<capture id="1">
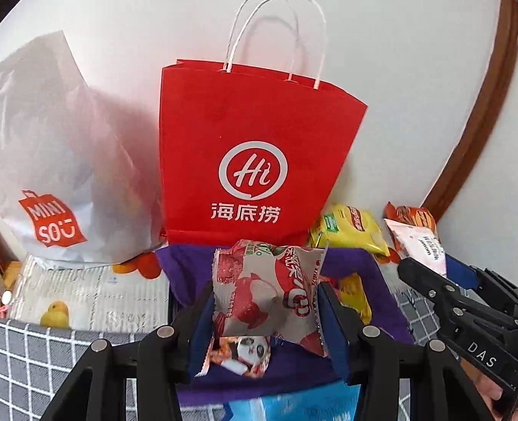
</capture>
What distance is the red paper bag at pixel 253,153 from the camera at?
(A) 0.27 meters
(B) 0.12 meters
A
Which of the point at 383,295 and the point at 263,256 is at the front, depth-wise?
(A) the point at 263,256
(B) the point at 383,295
A
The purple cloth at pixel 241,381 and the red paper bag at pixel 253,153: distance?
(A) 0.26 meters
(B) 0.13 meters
A
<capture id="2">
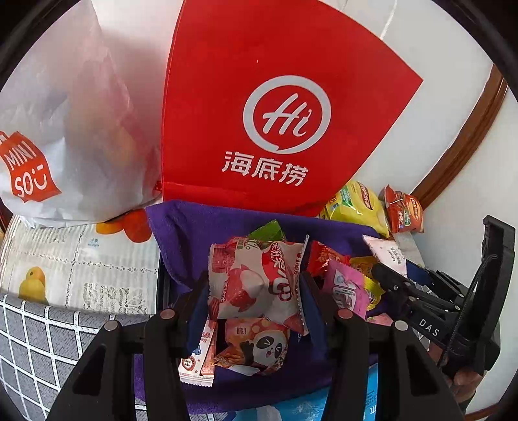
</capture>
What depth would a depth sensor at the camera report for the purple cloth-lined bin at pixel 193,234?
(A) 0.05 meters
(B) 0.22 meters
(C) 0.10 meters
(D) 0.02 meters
B
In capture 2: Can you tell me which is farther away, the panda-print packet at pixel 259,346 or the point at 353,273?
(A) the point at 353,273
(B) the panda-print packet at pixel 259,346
A
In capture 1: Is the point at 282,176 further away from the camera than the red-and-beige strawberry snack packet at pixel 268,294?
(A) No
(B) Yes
B
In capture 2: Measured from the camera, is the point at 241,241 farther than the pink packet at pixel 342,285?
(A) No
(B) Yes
A
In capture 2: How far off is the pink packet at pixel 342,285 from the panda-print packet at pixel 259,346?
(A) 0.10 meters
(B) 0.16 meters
A
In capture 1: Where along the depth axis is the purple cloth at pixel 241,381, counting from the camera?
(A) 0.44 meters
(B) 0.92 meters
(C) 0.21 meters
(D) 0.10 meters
C
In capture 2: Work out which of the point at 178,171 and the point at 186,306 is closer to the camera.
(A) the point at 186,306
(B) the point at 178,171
A
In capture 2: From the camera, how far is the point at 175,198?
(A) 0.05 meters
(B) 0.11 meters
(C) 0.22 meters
C
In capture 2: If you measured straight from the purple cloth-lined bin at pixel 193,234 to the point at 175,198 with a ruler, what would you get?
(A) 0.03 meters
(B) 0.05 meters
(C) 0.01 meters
B
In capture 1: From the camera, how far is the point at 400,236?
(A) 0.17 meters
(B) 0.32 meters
A
